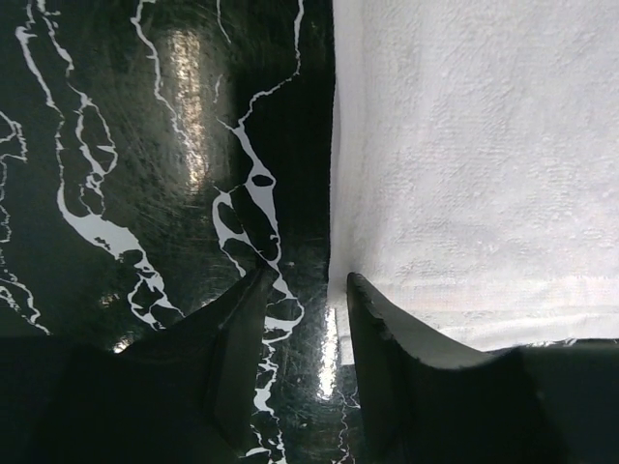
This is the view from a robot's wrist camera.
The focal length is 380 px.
more remote of the white towel located at <464, 145> and the spot at pixel <25, 327>:
The spot at pixel <25, 327>.
the table located at <117, 145>-to-spot at pixel <102, 290> depth gap:
3.0cm.
distance from camera to the spot at pixel <517, 103>:
12.4cm.
the spot at pixel <362, 36> distance to camera:
11.1cm.
3D dist the spot at pixel <509, 153> to the table located at <117, 145>:
13.6cm.
the spot at pixel <52, 275> depth (from camera):
15.0cm.
